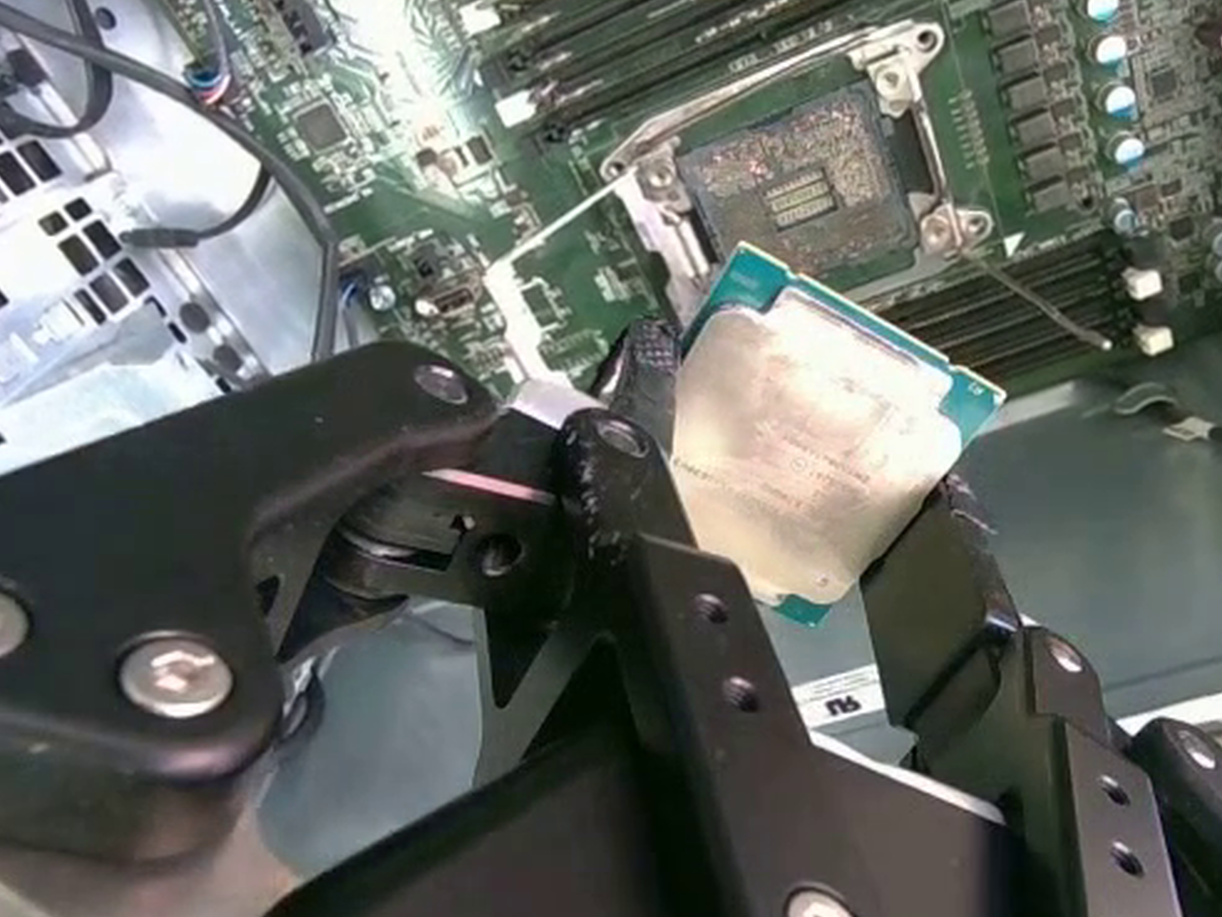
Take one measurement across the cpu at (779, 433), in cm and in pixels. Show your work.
Actual size ≈ 4.2 cm
Edge pixels: (679, 373), (913, 514)
Size in pixels = sqrt((913 - 679)^2 + (514 - 373)^2) = 273 px
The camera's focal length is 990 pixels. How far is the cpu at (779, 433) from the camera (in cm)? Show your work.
Depth = focal length * actual size / size in pixels = 990 * 4.2 / 273 = 15.2 cm
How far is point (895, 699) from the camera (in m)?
0.14
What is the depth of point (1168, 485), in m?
0.28
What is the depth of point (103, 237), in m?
0.30
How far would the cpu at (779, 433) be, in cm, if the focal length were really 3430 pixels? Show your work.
Depth = focal length * actual size / size in pixels = 3430 * 4.2 / 273 = 52.8 cm
